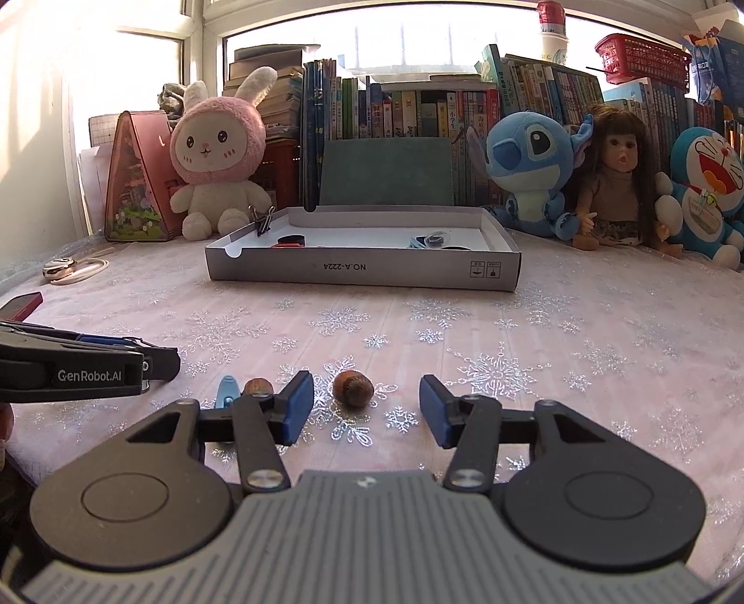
Q: Is the 3.1cm opening of the gripper too small for the brown hazelnut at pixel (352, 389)? Answer yes or no.
A: No.
Q: Toward the light blue clip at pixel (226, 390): does the doll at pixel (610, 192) go closer to the camera or farther from the camera?
A: Closer.
Q: Judging by the photo, is the light blue clip more to the left or more to the right than the blue Stitch plush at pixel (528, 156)?
A: Left.
Q: Please say whether the doll appears left or right of the light blue clip in the photo.
A: Right.
Q: If a person carried the doll to the brown hazelnut, would they be moving it farther from the camera or closer to the camera?
A: Closer.
Q: Is the blue Stitch plush to the right of the brown hazelnut or to the left of it, in the image?
A: Right.
Q: To reach where the light blue clip sits, must the blue Stitch plush move closer to the camera or farther from the camera?
A: Closer.
Q: To head to the light blue clip, should the doll move down or up in the image?
A: Down.
